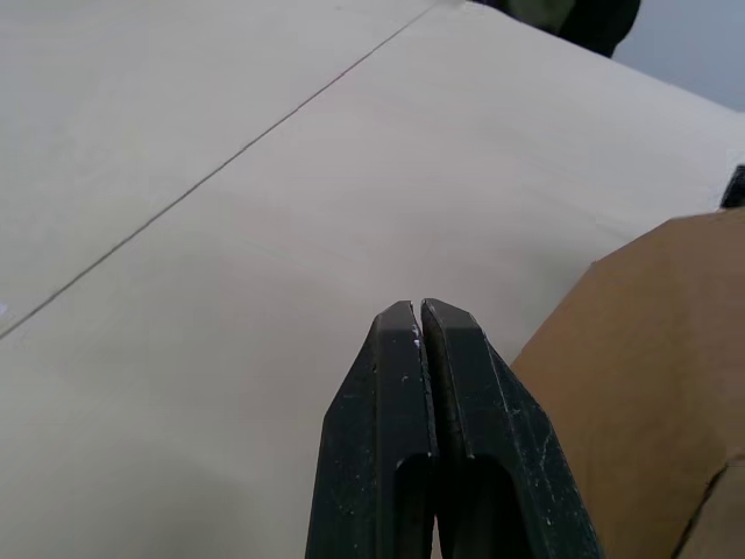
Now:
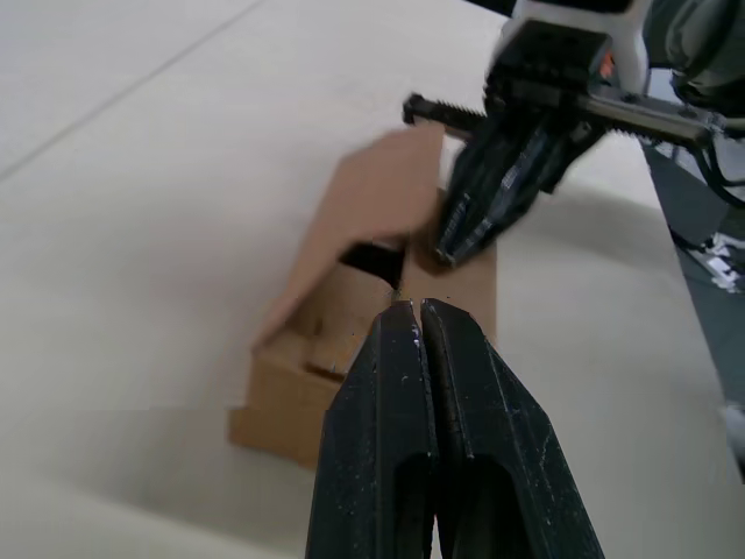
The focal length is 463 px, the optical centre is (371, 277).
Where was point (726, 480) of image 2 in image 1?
out of view
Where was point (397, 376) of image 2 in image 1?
on the gripper
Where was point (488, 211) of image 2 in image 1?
moved
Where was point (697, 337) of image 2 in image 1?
out of view
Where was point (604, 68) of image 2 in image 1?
out of view
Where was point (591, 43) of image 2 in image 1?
out of view
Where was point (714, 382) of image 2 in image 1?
out of view
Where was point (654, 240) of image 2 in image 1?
out of view
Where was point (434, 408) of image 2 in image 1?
on the gripper
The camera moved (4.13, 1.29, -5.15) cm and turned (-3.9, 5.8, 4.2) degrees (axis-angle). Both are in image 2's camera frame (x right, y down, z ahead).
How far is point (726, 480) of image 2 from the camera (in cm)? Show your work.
In image 1: out of view, so can't triangulate
Depth ~ 22.4 cm
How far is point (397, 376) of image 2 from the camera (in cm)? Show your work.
In image 1: it moves with the camera, so can't triangulate
Depth ~ 6.7 cm
